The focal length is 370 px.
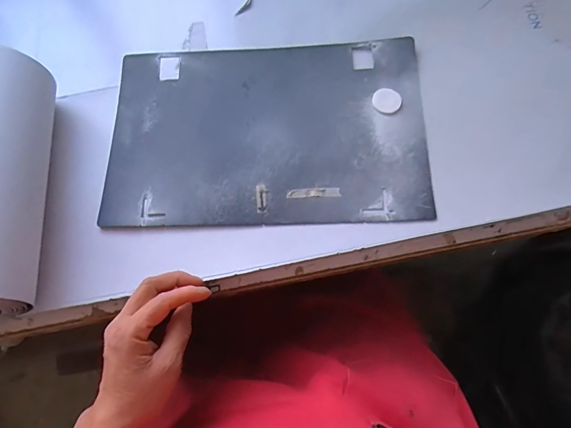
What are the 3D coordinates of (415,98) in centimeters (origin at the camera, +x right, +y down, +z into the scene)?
(14.7, -13.1, 42.0)

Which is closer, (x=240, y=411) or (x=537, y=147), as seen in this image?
(x=240, y=411)

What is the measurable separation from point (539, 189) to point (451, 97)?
148mm

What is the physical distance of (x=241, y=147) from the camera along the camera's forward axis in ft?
1.372

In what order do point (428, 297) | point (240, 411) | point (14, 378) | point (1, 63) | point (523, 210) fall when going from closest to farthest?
point (240, 411) → point (523, 210) → point (1, 63) → point (428, 297) → point (14, 378)

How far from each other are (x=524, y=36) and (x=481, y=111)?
0.427ft

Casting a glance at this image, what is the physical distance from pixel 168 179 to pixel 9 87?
307 mm

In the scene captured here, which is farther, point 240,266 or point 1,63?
point 1,63

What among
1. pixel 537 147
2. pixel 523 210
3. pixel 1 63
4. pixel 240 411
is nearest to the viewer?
pixel 240 411

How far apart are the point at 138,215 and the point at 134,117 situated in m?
0.127

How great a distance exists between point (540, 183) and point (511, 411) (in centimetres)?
59.8

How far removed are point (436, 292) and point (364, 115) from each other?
62.8 cm

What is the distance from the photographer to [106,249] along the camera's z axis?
1.300 feet

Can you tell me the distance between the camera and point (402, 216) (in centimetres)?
37.8

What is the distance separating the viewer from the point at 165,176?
41.4 centimetres

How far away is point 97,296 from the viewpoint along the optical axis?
37.8 centimetres

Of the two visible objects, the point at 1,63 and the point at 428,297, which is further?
the point at 428,297

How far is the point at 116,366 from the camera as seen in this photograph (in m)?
0.298

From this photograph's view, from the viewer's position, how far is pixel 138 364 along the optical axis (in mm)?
300

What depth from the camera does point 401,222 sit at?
0.376m

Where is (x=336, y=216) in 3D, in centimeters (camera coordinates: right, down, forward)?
(5.3, 0.3, 38.7)

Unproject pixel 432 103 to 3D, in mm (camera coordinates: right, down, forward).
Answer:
(179, -134, 452)

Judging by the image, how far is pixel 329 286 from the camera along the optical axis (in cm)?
59.4
